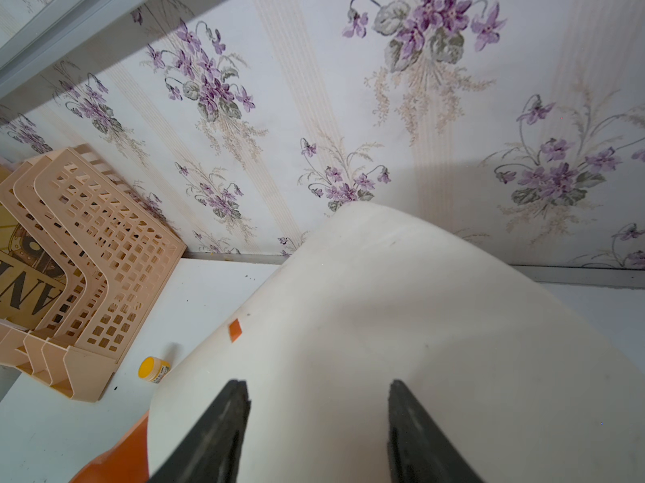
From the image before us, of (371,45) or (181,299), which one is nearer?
(371,45)

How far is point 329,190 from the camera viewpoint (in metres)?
0.372

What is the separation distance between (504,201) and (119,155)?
1.874 feet

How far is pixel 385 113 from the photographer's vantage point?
27.2cm

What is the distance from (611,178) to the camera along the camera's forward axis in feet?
0.864

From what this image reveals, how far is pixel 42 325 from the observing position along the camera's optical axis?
1.675ft

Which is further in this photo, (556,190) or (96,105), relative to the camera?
(96,105)

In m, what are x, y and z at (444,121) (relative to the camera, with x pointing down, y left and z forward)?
(-0.106, -0.115, 0.263)

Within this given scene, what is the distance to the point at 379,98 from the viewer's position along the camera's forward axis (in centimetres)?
26.2

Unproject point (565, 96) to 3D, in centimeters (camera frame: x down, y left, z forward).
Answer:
(-10.8, -19.2, 22.4)

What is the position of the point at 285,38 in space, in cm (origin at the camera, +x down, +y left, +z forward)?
(-17.1, 3.4, 24.2)

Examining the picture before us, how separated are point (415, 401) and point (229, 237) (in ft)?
1.678

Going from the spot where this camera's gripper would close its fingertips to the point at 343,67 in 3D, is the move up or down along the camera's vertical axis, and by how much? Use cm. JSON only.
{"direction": "up", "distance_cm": 19.9}

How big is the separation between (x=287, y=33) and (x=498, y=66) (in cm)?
17.6

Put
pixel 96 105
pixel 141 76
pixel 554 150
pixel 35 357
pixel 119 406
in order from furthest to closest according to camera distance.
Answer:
pixel 35 357 → pixel 119 406 → pixel 96 105 → pixel 141 76 → pixel 554 150

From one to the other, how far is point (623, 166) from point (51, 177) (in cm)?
70.9

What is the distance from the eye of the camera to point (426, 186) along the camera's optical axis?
0.324 metres

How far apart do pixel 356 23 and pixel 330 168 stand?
0.146 metres

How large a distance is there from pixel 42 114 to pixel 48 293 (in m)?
0.332

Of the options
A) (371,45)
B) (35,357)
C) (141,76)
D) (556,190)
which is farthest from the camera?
(35,357)

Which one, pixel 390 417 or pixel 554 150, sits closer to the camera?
pixel 390 417

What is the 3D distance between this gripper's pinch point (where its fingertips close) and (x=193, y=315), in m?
0.477

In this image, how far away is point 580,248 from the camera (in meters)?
0.332

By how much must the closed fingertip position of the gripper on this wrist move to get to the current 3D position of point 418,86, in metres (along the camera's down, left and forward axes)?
(-0.179, -0.089, 0.150)

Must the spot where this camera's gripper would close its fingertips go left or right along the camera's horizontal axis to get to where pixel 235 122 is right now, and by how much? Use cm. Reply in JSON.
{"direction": "left", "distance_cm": 10.4}

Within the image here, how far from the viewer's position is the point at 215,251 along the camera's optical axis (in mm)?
607

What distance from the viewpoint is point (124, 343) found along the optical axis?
506 mm
